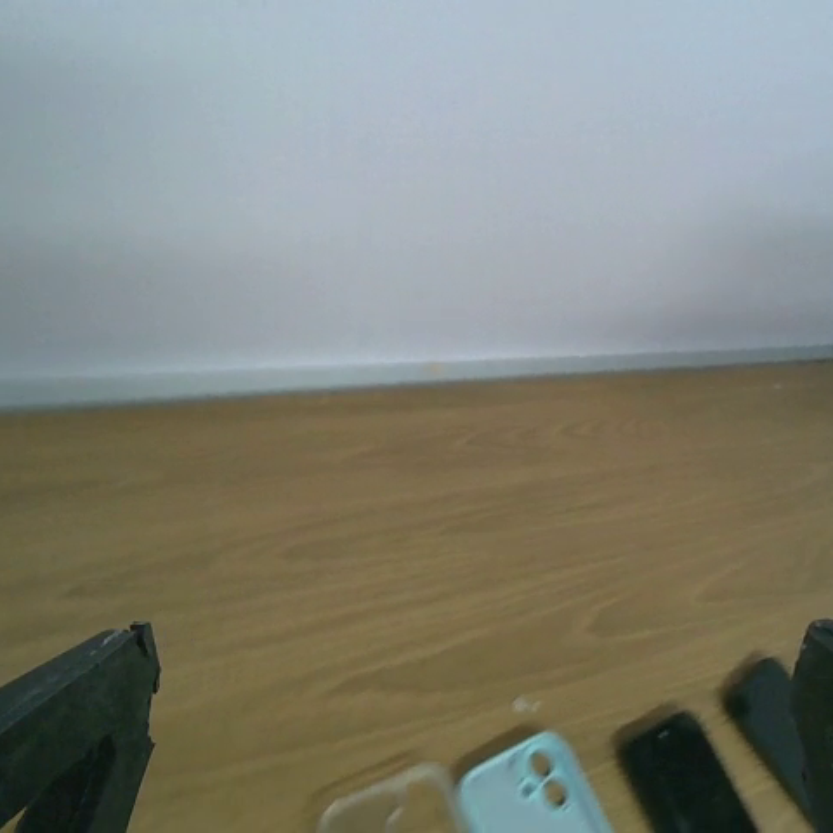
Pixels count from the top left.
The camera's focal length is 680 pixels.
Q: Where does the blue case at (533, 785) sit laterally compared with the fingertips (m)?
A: right: 0.040 meters
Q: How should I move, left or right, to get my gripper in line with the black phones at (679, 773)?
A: right
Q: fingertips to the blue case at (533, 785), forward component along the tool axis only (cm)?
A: around 20.2 centimeters
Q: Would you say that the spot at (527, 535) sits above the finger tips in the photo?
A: yes
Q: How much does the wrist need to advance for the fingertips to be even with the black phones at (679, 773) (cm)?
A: around 22.8 centimeters
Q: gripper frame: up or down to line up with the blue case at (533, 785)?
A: down
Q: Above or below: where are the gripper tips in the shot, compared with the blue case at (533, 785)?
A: above
